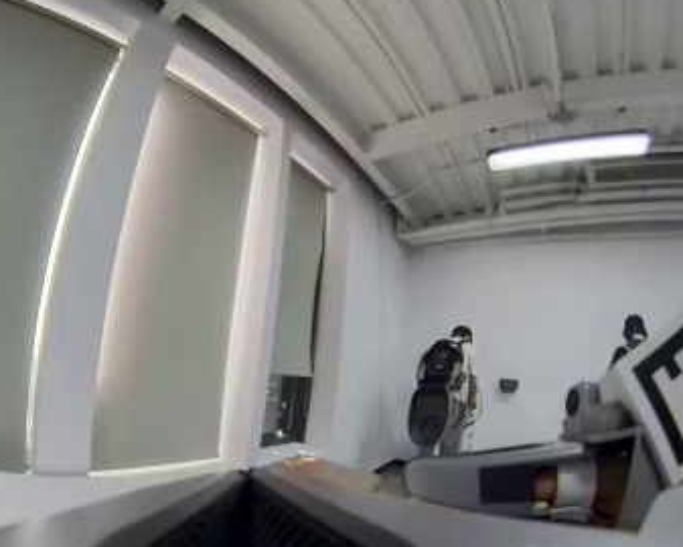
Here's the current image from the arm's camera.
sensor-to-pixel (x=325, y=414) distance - 2.06 m
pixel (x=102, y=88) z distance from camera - 1.05 m
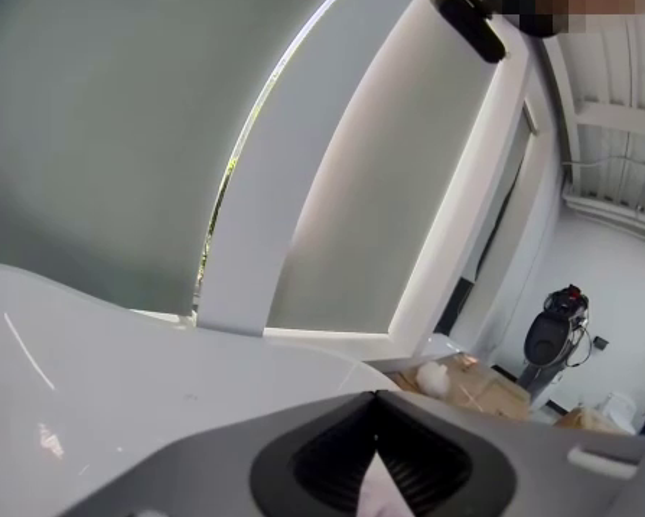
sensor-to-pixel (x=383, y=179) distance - 0.88 m
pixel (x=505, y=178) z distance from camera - 1.31 m
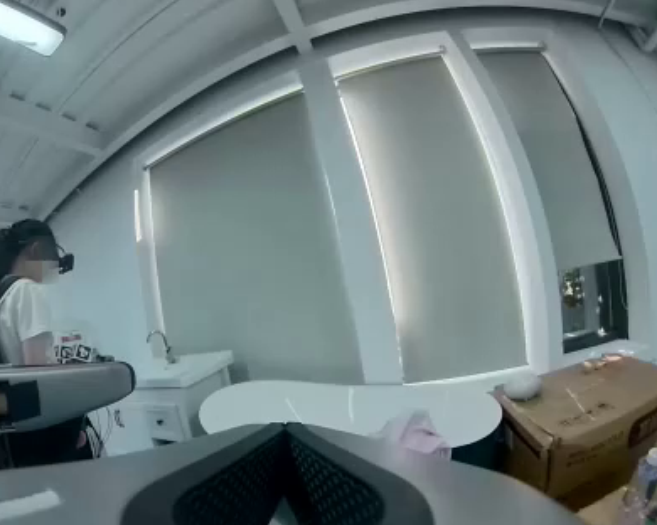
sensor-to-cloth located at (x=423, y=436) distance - 0.62 m
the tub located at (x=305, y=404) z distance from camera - 1.26 m
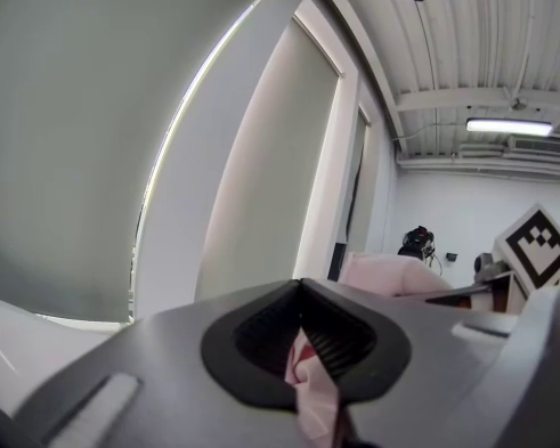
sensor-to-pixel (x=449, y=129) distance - 1.52 m
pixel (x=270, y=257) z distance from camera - 1.07 m
